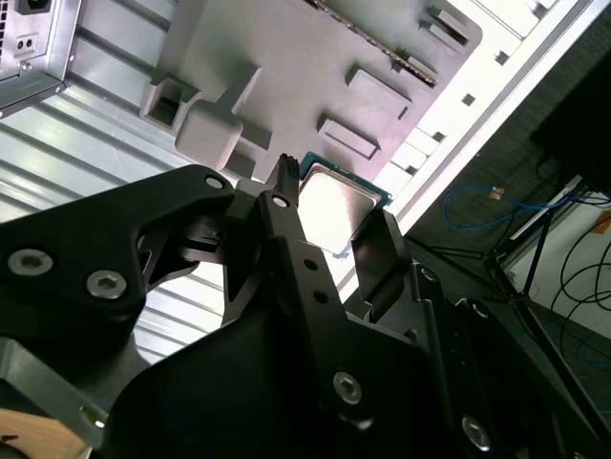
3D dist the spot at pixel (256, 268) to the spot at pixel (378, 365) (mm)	39
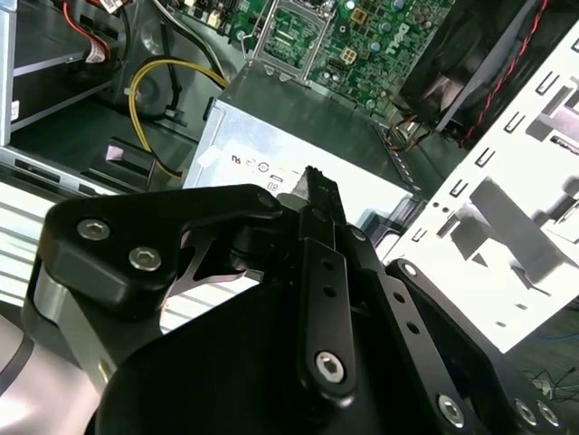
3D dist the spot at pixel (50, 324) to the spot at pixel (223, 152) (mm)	150
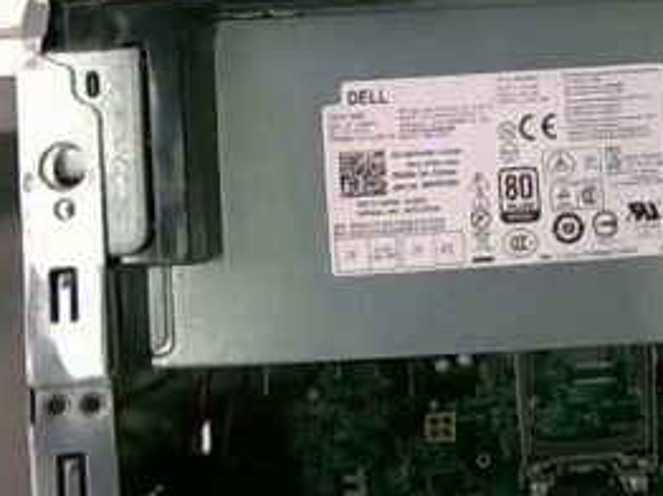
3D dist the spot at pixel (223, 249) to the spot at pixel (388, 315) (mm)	39
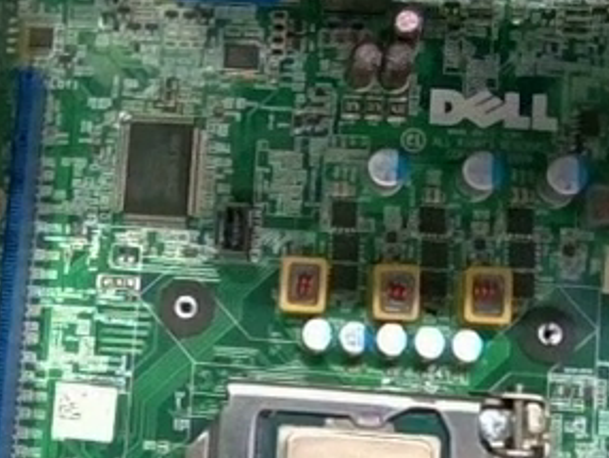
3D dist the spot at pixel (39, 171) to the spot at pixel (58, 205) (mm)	9
